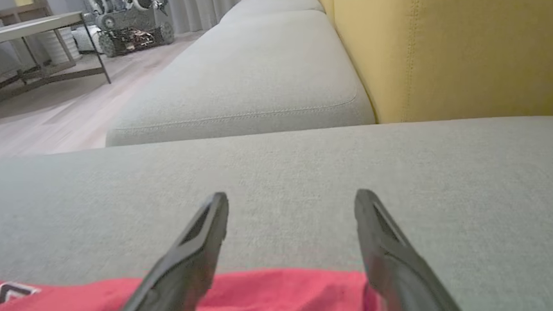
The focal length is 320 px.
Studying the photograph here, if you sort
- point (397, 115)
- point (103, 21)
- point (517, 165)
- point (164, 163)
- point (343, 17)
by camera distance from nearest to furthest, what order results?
point (517, 165) → point (164, 163) → point (397, 115) → point (343, 17) → point (103, 21)

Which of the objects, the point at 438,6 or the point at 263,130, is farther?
the point at 263,130

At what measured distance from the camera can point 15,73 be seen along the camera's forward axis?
97.21 inches

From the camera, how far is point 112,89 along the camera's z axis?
2136mm

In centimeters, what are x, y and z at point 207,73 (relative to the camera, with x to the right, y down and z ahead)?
(-15.9, -18.8, 75.2)

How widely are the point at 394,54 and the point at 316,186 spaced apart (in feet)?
1.135

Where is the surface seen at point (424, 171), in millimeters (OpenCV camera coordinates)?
(146, 16, 305)

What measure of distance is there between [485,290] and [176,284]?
0.208 metres

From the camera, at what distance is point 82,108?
188.9 cm

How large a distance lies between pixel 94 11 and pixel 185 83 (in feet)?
10.576

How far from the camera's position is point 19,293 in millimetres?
227

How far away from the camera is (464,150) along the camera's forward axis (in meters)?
0.336

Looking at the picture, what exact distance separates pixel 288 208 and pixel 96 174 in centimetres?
26.5

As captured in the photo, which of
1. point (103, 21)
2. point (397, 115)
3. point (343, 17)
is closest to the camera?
point (397, 115)

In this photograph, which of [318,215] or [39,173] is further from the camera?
[39,173]

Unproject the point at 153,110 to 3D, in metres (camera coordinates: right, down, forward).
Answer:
(-0.251, -0.092, 0.664)

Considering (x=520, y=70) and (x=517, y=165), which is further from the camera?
(x=520, y=70)

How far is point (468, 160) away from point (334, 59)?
0.533 metres

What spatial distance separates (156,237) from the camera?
0.275 m

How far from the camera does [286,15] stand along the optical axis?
1.358m

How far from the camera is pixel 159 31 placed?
3184 mm

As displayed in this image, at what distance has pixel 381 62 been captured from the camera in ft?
1.938

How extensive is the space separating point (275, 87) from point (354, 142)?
0.315 meters
